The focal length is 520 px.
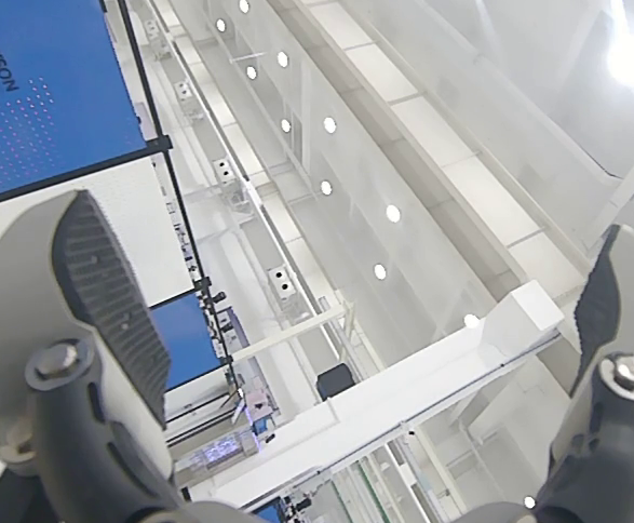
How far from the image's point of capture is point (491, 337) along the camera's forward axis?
254.12 inches

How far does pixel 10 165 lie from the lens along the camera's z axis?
232.8 centimetres

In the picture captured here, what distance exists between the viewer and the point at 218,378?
4.90 metres

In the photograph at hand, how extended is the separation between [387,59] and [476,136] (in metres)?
1.85

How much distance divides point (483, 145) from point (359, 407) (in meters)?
4.06

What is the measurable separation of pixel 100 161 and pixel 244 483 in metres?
4.32

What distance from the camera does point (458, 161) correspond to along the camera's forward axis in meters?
7.10

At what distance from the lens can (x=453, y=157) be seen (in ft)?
23.34

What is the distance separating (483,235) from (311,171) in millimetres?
3317

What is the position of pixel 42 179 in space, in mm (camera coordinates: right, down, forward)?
(-1278, -382, 2455)

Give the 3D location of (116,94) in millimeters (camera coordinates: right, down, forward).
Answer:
(-887, -737, 2270)

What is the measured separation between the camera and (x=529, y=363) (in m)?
6.85

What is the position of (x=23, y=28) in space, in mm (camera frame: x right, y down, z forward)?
(-1103, -868, 1901)

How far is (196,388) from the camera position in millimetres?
4829

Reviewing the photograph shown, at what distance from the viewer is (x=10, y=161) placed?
7.585 ft

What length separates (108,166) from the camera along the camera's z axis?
2.53 meters
